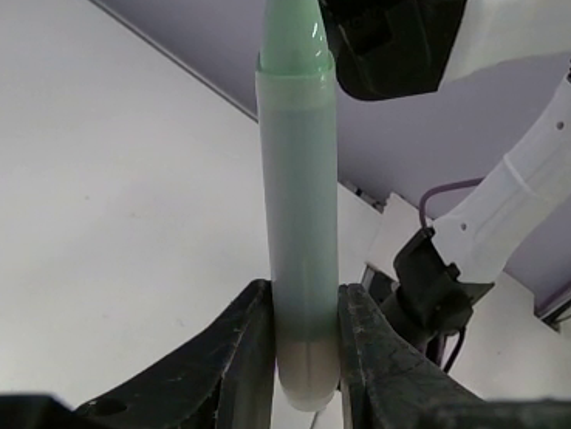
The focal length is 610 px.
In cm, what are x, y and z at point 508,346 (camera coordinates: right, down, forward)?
(29.6, 17.5, 78.1)

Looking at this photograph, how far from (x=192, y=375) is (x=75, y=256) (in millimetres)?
464

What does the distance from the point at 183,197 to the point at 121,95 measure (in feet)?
0.52

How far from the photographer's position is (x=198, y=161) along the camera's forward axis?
27.85 inches

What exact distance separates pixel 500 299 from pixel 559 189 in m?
0.42

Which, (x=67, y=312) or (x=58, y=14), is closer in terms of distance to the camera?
(x=67, y=312)

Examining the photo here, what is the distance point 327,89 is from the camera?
0.359ft

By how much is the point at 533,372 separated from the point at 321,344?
738 mm

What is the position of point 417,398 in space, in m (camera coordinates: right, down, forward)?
(0.008, 0.011, 0.034)

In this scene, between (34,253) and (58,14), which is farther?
(58,14)

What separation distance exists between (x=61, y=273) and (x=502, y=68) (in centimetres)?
57.6

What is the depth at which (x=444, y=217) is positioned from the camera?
1.795 feet

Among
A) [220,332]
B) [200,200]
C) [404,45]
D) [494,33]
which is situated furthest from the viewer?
[200,200]

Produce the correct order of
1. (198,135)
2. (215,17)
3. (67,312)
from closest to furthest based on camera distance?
(67,312)
(198,135)
(215,17)

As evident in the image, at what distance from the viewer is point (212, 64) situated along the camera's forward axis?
88.5 cm

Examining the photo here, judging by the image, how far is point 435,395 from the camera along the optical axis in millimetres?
76

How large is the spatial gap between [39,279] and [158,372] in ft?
1.44

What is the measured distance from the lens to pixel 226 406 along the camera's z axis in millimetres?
75

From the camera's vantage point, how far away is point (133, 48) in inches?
31.58

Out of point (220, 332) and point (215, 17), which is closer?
point (220, 332)

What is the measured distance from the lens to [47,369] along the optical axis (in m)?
0.44

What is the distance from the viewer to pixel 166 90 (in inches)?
30.43

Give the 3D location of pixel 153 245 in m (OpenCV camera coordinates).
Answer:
(-0.122, 0.029, 0.579)
